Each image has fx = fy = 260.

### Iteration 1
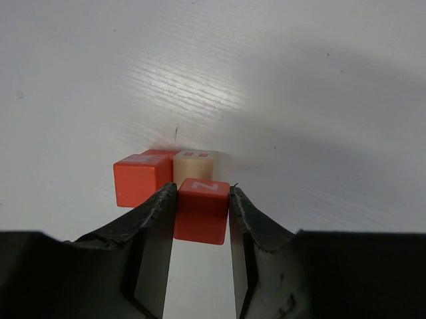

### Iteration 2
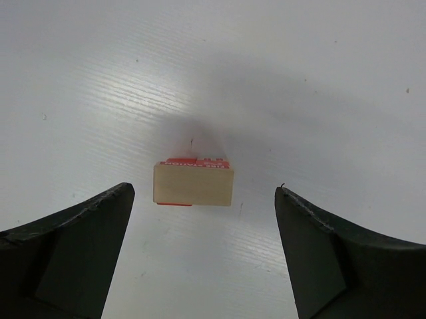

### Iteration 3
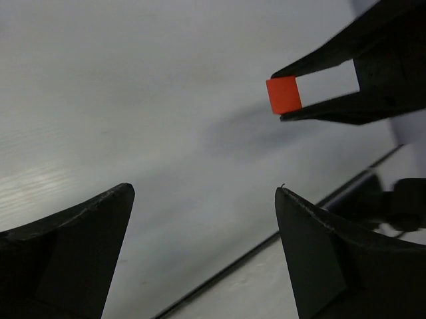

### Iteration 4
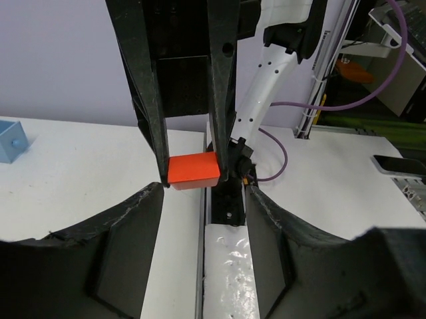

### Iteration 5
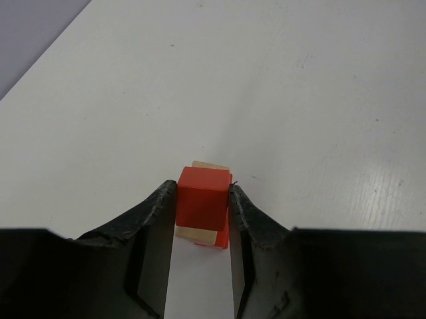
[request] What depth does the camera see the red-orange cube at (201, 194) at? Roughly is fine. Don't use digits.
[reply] fifteen centimetres
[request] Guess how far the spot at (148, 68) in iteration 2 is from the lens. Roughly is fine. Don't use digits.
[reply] twenty-four centimetres
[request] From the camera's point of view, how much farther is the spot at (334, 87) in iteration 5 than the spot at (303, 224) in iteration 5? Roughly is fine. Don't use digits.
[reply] six centimetres
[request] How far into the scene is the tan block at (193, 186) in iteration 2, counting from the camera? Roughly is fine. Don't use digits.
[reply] nineteen centimetres
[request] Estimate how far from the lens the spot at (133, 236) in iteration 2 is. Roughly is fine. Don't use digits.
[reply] twenty-eight centimetres
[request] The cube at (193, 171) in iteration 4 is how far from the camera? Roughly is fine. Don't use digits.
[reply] fifteen centimetres
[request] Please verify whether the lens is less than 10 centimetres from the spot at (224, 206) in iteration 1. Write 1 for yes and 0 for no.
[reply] 0
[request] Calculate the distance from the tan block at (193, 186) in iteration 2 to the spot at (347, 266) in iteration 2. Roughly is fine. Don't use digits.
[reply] fourteen centimetres
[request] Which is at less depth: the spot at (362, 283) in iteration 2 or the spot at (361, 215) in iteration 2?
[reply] the spot at (362, 283) in iteration 2
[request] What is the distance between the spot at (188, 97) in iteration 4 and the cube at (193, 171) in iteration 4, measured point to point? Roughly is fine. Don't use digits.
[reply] eight centimetres
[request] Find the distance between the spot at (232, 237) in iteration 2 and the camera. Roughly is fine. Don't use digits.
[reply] twenty-nine centimetres
